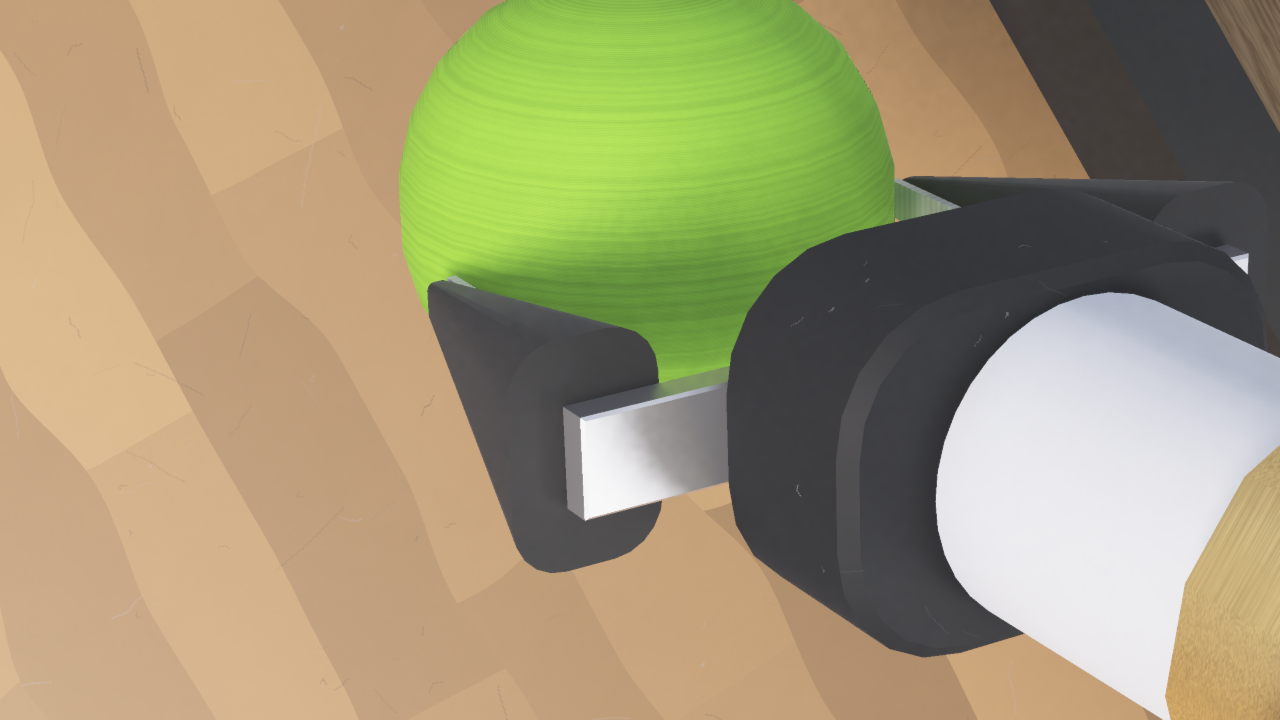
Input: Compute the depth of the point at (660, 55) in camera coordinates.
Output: Approx. 20.6 in.
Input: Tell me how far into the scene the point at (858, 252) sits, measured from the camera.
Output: Approx. 18.3 in.
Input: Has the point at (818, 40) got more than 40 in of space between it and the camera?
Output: No.
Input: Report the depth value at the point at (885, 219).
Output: Approx. 21.4 in.
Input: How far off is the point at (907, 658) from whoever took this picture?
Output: Approx. 30.5 in.
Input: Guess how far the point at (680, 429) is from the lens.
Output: Approx. 18.5 in.
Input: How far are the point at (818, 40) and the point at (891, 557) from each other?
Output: Approx. 4.6 in.
